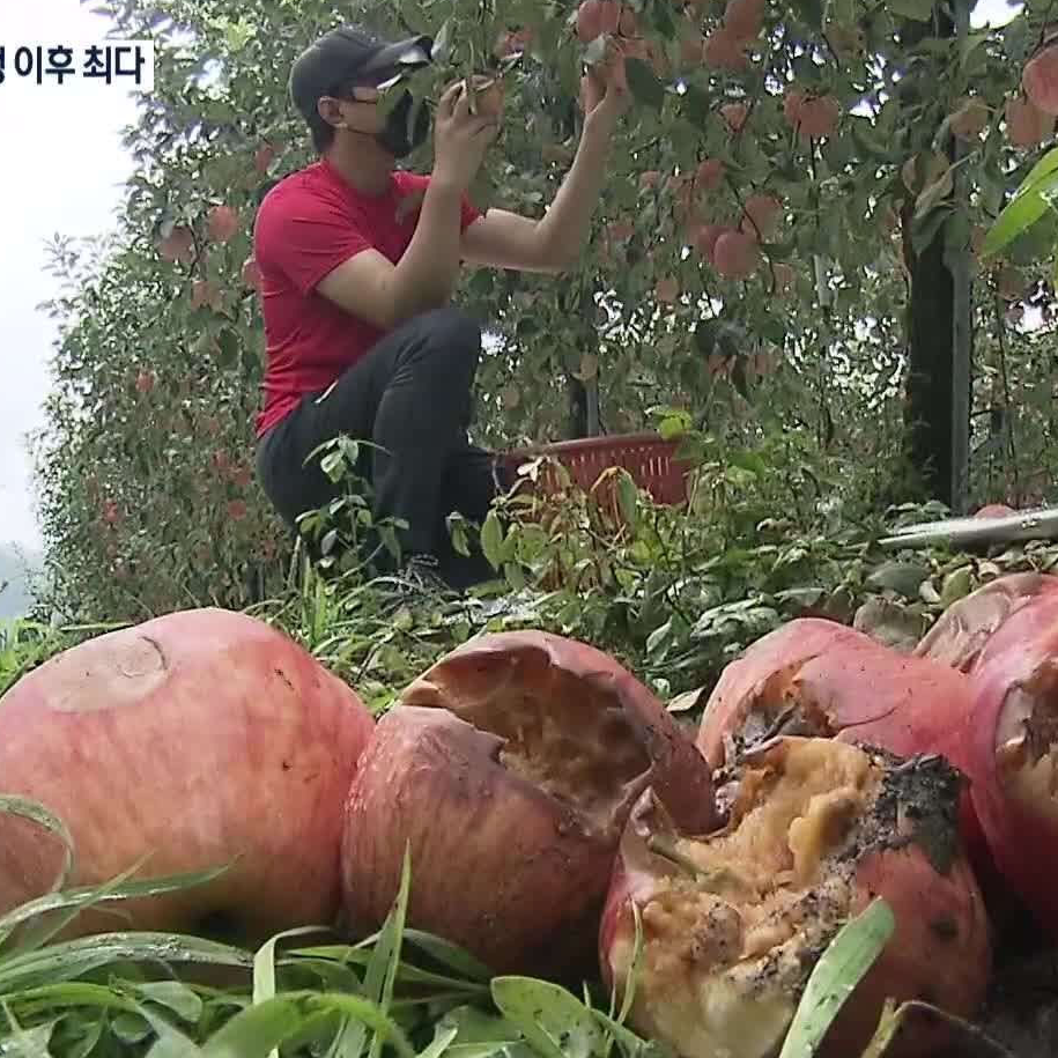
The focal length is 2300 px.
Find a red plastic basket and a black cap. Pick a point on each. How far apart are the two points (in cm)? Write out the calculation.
Red plastic basket: pixel (622, 453), depth ~ 440.1 cm
Black cap: pixel (352, 65), depth ~ 436.4 cm
Difference across the image ~ 89.9 cm
Depth difference = 440.1 - 436.4 = 3.7 cm
Total distance = sqrt(difference across the image**2 + depth difference**2) = sqrt(89.9**2 + 3.7**2) = 90.0 cm
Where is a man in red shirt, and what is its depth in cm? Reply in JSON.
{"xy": [396, 289], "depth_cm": 431.2}
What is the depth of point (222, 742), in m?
2.106
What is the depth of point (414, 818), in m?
2.092
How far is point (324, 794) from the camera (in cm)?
213.3
